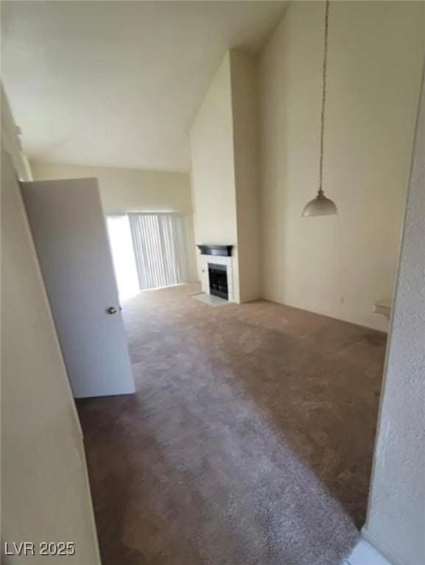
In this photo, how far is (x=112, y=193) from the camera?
6516mm

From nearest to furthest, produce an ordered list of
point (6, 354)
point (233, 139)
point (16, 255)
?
point (6, 354) → point (16, 255) → point (233, 139)

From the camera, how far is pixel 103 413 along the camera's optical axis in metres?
2.30

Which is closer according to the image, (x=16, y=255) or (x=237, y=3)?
(x=16, y=255)

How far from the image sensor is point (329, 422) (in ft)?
6.63

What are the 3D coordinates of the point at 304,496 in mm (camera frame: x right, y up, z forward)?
(535, -1243, 1483)

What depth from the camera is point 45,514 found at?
0.62 m

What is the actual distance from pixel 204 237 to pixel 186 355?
3.42 m

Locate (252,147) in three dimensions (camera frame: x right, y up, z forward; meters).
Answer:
(0.77, 2.63, 4.96)

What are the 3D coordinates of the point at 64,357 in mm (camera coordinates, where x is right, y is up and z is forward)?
(-1365, -696, 2355)

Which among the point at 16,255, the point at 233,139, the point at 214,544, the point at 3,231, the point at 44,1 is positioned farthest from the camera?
the point at 233,139

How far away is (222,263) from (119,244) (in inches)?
120

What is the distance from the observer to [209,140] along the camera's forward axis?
530cm

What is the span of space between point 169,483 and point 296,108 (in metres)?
5.21

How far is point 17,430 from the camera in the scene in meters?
0.55

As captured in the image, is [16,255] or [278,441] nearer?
[16,255]

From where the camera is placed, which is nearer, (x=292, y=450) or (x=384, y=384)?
(x=384, y=384)

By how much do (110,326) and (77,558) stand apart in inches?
68.6

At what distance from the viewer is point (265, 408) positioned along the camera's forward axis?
2.23 meters

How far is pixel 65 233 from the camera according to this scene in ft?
7.09

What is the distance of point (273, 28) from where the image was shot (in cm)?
430

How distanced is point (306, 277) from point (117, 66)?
4456 millimetres

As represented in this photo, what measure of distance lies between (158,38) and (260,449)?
510 centimetres
